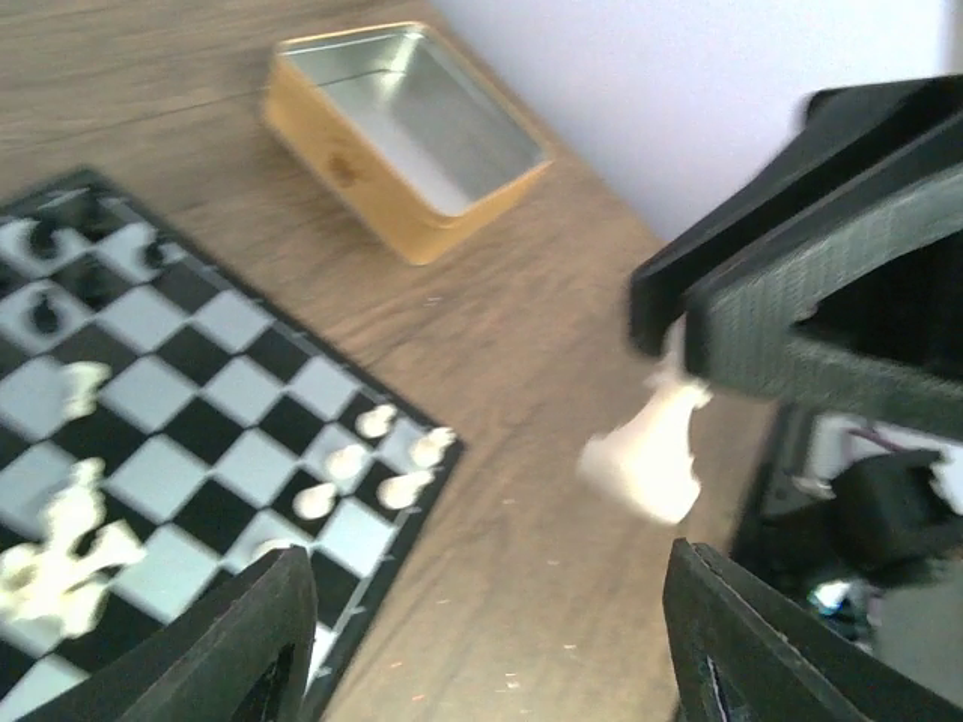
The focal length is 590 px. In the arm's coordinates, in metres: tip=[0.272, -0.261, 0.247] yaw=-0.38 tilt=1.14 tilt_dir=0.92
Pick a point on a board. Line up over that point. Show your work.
Board: pixel (226, 405)
Going straight down, the gripper lands at: (228, 716)
Gap right in the image ~ -0.038 m
Gap up in the image ~ 0.140 m
Image right, in the arm's axes = (cos(yaw), sin(yaw)) = (cos(-0.38), sin(-0.38)) = (0.929, -0.371)
Image up, in the arm's axes = (-sin(yaw), cos(yaw)) = (0.371, 0.929)
Move = gap right * image right + gap up * image up = -0.038 * (0.929, -0.371) + 0.140 * (0.371, 0.929) = (0.017, 0.144) m
Target = tip + move = (0.272, -0.261) + (0.017, 0.144) = (0.289, -0.117) m
Length of the move = sqrt(0.017**2 + 0.144**2) = 0.145 m
Lined up to begin with (within 0.02 m)? 0.145 >= 0.02, so no
